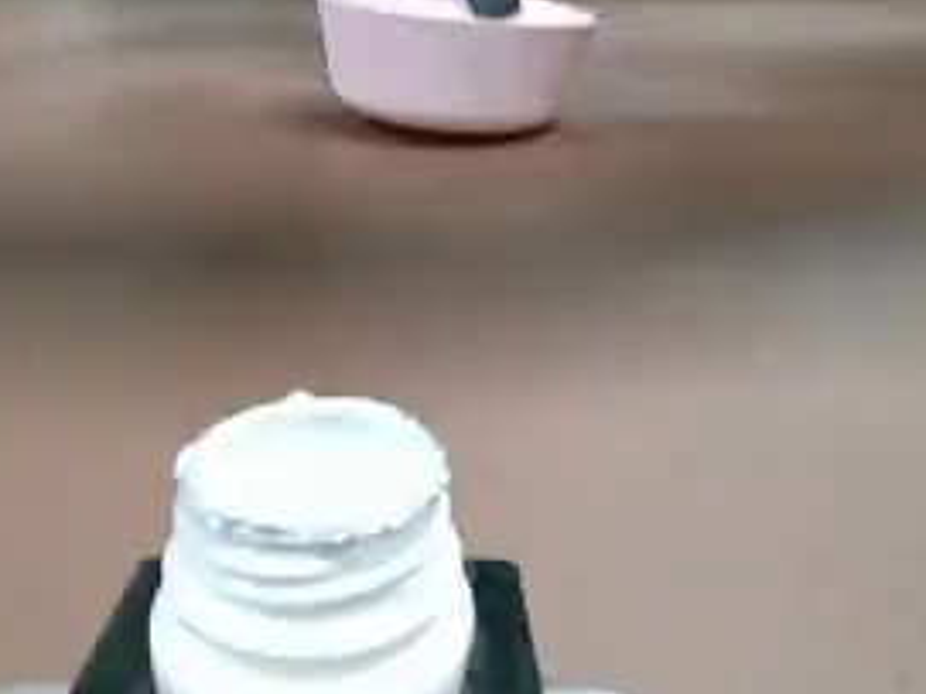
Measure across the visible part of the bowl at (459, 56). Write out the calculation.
Real size ≈ 10.1 cm
Edge pixels: (327, 47), (572, 72)
Apparent size = √((572 - 327)² + (72 - 47)²) = 246 px
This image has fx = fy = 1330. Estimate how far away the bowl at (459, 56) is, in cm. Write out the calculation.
Distance from the camera = focal length × real size / apparent size = 1330 × 10.1 / 246 = 54.6 cm
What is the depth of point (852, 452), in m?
0.305
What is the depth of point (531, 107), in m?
0.538
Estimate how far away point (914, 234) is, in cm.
44.0
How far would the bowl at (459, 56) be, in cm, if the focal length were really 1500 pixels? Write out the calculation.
Distance from the camera = focal length × real size / apparent size = 1500 × 10.1 / 246 = 61.6 cm
